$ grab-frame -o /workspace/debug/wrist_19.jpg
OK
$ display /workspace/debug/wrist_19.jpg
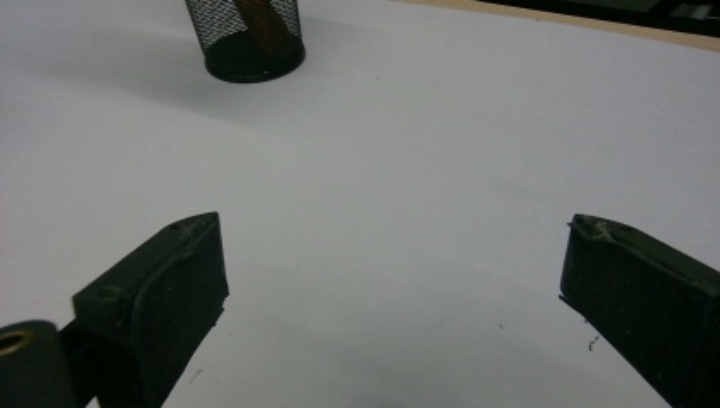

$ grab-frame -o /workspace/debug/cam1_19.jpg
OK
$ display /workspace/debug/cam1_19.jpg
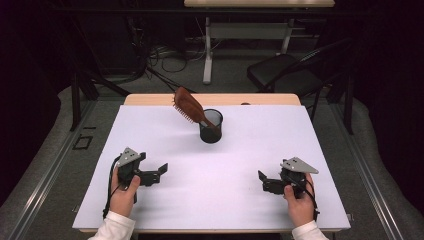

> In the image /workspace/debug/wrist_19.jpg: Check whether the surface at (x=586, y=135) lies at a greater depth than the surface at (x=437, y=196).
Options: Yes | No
Yes
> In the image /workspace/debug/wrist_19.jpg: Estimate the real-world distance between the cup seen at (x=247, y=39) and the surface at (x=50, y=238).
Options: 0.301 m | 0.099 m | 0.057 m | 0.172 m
0.172 m
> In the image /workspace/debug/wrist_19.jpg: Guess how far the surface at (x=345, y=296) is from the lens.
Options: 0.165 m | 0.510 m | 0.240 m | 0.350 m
0.165 m
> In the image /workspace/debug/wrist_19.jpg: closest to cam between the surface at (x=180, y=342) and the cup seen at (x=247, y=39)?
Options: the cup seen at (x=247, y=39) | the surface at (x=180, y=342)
the surface at (x=180, y=342)
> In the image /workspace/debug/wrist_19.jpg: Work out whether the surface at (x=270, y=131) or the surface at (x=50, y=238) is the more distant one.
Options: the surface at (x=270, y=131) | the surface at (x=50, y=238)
the surface at (x=270, y=131)
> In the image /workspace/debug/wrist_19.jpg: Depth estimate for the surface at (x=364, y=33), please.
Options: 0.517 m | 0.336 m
0.336 m
